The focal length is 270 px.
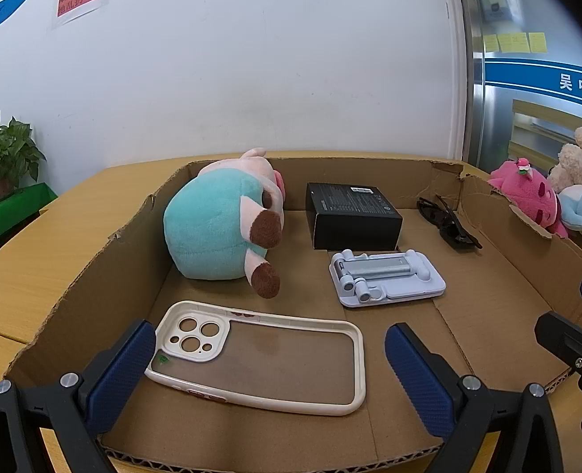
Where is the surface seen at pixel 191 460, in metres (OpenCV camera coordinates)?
(-0.051, 0.123, 0.105)

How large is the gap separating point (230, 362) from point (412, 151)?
96.7 centimetres

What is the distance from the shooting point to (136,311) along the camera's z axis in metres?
0.18

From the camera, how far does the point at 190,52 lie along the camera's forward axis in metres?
0.67

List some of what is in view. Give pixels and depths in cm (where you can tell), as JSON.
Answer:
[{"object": "shallow cardboard tray", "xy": [223, 454], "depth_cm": 11.1}, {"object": "beige plush", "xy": [578, 156]}, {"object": "black box", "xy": [351, 214], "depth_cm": 28.3}, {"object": "folded pale-blue phone stand", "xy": [387, 278], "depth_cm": 23.5}, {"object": "cream phone case", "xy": [263, 360], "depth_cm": 17.3}, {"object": "pink plush", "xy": [529, 196]}]

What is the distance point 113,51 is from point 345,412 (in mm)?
1073

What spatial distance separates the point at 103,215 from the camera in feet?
1.35

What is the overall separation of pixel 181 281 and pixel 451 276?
0.28 meters

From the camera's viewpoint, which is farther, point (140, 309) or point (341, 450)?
point (140, 309)

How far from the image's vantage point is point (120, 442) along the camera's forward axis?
0.340ft

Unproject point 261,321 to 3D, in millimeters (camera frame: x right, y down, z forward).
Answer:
(-22, 66, 204)

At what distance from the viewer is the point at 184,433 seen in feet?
0.39

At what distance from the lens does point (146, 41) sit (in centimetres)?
62.5

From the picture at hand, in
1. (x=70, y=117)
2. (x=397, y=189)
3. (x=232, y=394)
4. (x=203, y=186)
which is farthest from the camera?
(x=70, y=117)

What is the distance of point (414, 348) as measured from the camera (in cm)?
8.2

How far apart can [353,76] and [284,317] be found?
2.744 feet

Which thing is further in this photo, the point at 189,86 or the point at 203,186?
the point at 189,86
